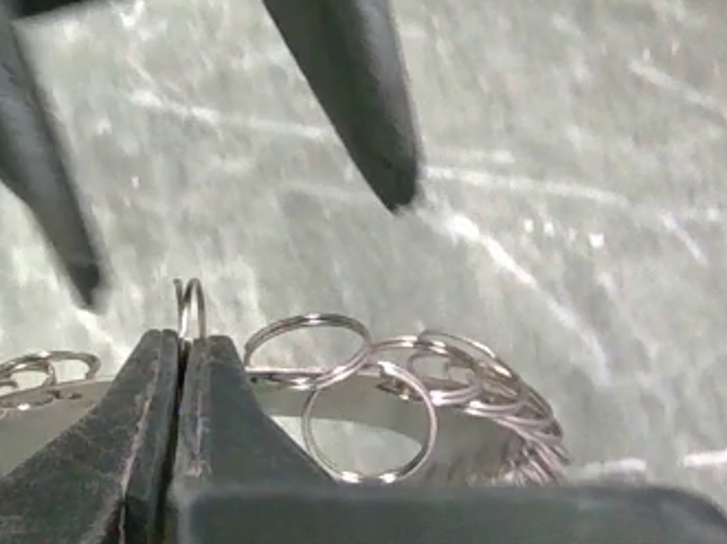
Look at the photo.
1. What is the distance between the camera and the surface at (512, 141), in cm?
Somewhere near 46.3 centimeters.
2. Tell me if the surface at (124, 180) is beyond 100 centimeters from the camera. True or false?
false
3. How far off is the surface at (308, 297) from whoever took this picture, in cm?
41.6 centimeters, roughly.
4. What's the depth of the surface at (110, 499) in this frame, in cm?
8.1 centimeters.
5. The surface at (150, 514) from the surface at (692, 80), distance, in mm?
Roughly 460 millimeters in a straight line.
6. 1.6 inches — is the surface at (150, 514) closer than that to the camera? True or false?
false
